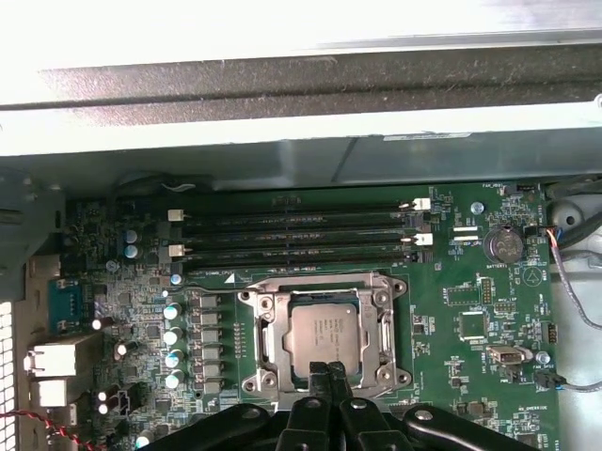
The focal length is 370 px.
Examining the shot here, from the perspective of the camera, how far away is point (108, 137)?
0.271 ft

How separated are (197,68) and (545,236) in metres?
0.235

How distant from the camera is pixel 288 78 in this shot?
0.266 ft

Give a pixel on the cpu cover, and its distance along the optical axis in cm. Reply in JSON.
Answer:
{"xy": [265, 329], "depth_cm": 22.2}

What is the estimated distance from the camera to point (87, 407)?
0.222 meters

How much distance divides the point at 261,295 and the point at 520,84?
0.569ft

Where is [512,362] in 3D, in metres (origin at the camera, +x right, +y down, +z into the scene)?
(0.123, 0.077, 0.215)

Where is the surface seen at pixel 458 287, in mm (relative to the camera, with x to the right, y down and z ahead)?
(98, 36, 230)

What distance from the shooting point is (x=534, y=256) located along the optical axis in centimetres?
23.1

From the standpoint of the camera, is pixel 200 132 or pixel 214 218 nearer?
pixel 200 132

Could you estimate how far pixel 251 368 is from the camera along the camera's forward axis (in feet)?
0.746

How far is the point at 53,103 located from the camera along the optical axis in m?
0.082

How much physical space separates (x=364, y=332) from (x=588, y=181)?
0.170 meters

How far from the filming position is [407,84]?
81mm

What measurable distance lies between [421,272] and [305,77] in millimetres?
177

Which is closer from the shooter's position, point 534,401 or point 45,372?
point 45,372

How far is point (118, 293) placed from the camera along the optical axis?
0.229m

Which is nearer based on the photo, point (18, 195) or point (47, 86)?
point (47, 86)
